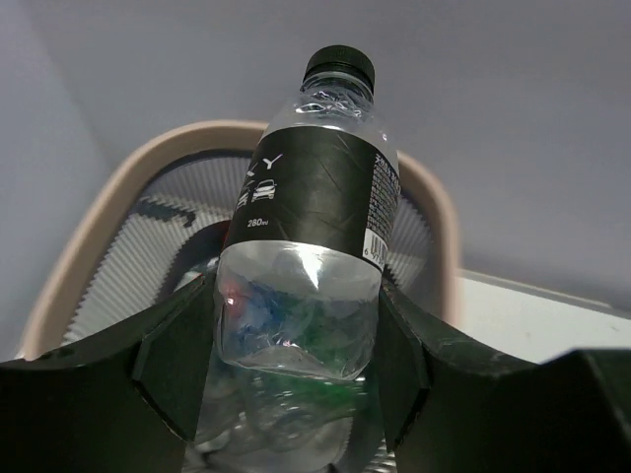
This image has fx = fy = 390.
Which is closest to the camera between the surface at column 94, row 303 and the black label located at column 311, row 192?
the black label located at column 311, row 192
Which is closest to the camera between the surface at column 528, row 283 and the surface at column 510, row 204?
the surface at column 510, row 204
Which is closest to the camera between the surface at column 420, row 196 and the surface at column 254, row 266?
the surface at column 254, row 266
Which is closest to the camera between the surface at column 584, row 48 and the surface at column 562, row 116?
the surface at column 584, row 48
